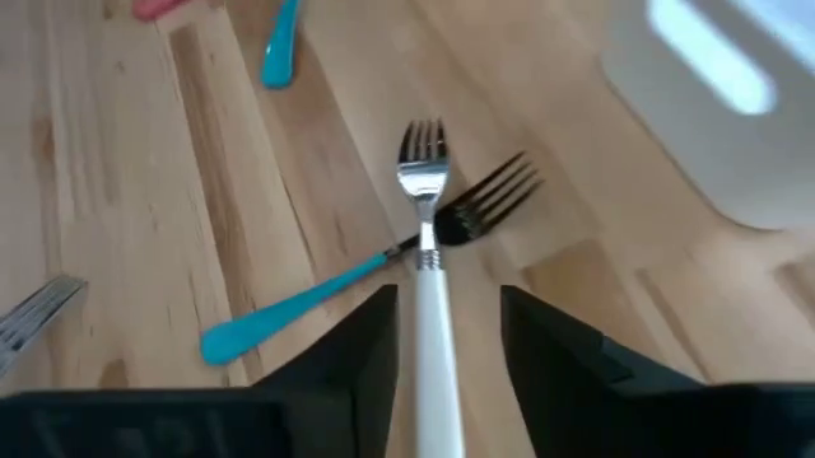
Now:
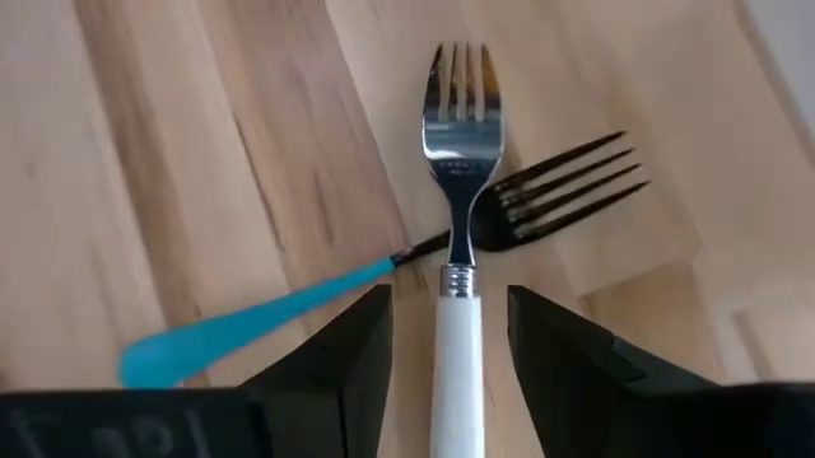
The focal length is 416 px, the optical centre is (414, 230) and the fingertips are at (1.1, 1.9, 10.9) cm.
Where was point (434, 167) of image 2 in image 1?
[407, 190]
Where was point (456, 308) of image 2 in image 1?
[427, 278]
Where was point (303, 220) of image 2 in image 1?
[326, 239]
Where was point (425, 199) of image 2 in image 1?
[406, 215]
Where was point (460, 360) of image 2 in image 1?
[433, 333]
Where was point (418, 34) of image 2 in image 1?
[395, 116]
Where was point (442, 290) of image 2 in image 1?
[417, 266]
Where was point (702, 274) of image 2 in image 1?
[607, 246]
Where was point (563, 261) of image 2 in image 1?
[504, 245]
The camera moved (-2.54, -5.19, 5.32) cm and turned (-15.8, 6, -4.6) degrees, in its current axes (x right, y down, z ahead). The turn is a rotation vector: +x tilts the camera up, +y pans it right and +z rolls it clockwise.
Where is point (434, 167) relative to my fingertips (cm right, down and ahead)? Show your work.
In image 1: (407, 190)
Lens distortion: small
Without the rotation = (407, 190) rotated by (15.8, -6, 4.6) degrees = (369, 65)
Shift in y = 65 − 167 = -102 px
Pixels from centre = 65 − 230 = -165 px
Depth = (focal length × move down − pixels from centre × move ahead) / shift = (416 × (-5.19) − (-165) × 5.32) / (-102) = (-2159.04 − (-877.8)) / (-102) = -1281.24 / (-102) = 12.6 cm
Right of the camera = (x − centre x) × depth / focal length = (434 − 414) × 12.6 / 416 = 0.6 cm
Down from the camera = (y − centre y) × depth / focal length = (167 − 230) × 12.6 / 416 = -1.9 cm
From the fingertips = (right, down, depth) − fingertips = (0.6, -1.9, 12.6) − (1.1, 1.9, 10.9) = (-0.5, -3.8, 1.7) cm
Would the fingertips close on that exact spot? no
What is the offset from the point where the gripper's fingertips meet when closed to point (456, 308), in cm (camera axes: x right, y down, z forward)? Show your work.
In image 1: (427, 278)
Lens distortion: small
Without the rotation = (427, 278) rotated by (15.8, -6, 4.6) degrees = (384, 162)
Shift in y = 162 − 308 = -146 px
Pixels from centre = 162 − 230 = -68 px
Depth = (focal length × move down − pixels from centre × move ahead) / shift = (416 × (-5.19) − (-68) × 5.32) / (-146) = (-2159.04 − (-361.76)) / (-146) = -1797.28 / (-146) = 12.3 cm
Right of the camera = (x − centre x) × depth / focal length = (456 − 414) × 12.3 / 416 = 1.2 cm
Down from the camera = (y − centre y) × depth / focal length = (308 − 230) × 12.3 / 416 = 2.3 cm
From the fingertips = (right, down, depth) − fingertips = (1.2, 2.3, 12.3) − (1.1, 1.9, 10.9) = (0.1, 0.4, 1.4) cm
Would the fingertips close on that exact spot? maybe
